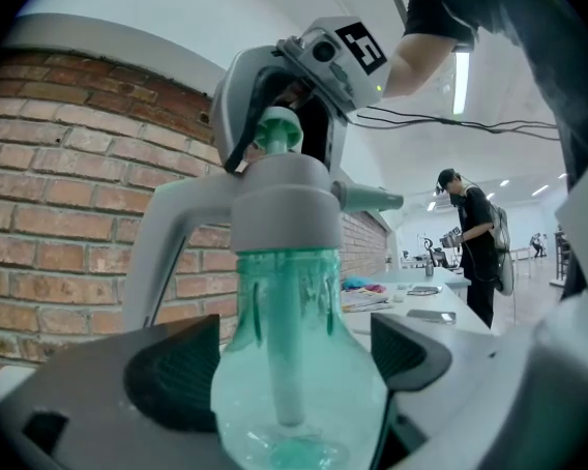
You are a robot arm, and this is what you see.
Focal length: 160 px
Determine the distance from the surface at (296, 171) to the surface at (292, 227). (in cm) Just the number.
2.9
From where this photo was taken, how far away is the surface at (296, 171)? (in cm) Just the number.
7.6
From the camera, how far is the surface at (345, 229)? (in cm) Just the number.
105.4
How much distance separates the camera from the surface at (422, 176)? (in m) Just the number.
2.239
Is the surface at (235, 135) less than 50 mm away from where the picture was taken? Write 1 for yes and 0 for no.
0
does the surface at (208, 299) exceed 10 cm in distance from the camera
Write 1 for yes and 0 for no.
1
